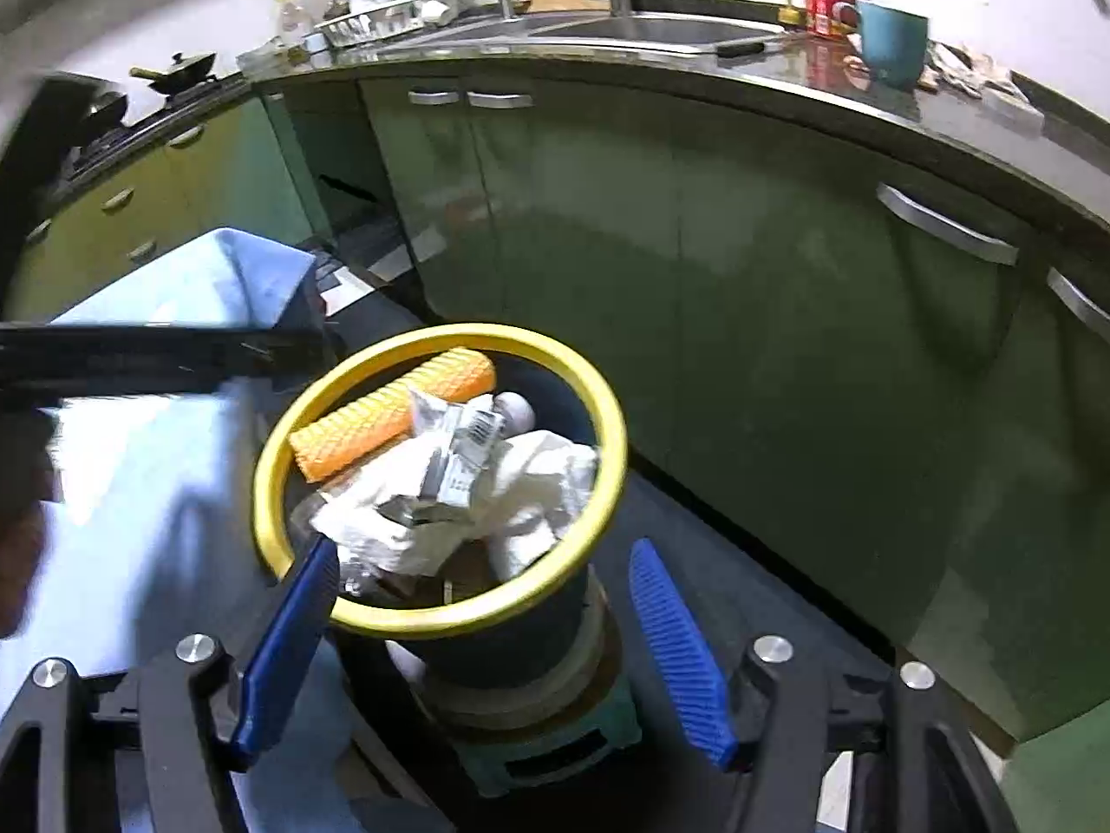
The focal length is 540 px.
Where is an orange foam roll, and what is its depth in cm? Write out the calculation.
Position in the image: (386, 415)
Opposite edges: (295, 462), (489, 360)
Size in the image = √((489 − 295)² + (462 − 360)²) = 219 px
True size ≈ 14.1 cm
Depth = focal length × true size ÷ size in the image = 540 × 14.1 ÷ 219 = 34.8 cm
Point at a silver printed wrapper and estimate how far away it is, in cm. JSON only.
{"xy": [464, 449], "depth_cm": 27.8}
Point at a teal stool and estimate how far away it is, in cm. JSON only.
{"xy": [551, 744], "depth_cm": 50.4}
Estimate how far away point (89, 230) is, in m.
1.415
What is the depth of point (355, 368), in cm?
38.8
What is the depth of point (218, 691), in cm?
6.7
